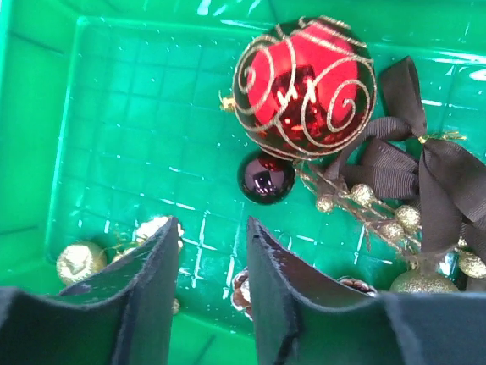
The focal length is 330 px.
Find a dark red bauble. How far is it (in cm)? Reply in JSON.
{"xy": [266, 177], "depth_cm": 18.6}
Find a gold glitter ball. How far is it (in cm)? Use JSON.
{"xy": [83, 258], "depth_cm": 25.1}
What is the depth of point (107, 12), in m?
0.26
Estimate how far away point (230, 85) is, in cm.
23.8
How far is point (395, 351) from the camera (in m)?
0.03
